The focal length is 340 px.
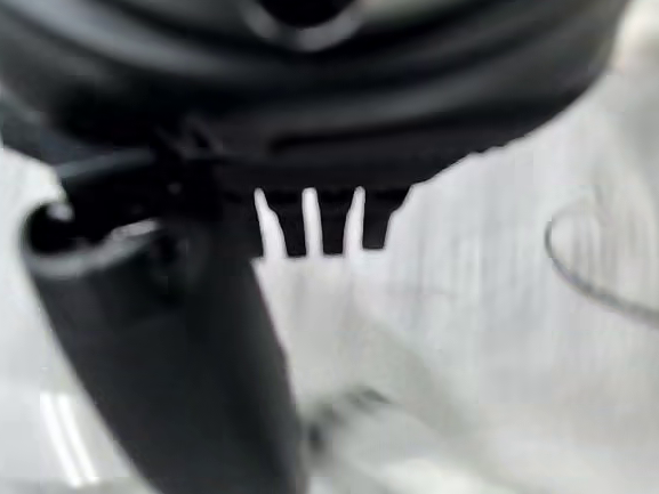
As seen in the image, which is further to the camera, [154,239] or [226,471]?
[226,471]

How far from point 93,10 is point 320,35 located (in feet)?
0.080

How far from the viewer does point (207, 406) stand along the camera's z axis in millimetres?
60

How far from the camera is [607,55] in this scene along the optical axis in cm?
5.9

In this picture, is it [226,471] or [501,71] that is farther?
[226,471]

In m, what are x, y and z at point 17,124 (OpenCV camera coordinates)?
(-0.039, -0.015, 0.043)

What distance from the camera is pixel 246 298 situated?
6.0 centimetres

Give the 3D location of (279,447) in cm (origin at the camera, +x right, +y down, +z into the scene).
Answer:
(-1.1, 4.3, 7.4)

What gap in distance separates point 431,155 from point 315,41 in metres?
0.025

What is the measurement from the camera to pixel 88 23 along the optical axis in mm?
37

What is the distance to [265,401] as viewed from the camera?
7.0 cm

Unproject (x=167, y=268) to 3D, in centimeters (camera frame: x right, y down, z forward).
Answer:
(-2.2, 0.3, 4.7)

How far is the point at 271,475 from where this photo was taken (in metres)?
0.072

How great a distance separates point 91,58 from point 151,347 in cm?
3.7

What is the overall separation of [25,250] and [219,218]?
0.95 inches

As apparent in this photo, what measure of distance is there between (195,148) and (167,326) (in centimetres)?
2.5

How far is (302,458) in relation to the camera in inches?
3.27

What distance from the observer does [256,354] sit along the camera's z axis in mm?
65

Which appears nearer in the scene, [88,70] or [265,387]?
[88,70]

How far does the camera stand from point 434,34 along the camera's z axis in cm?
4.2
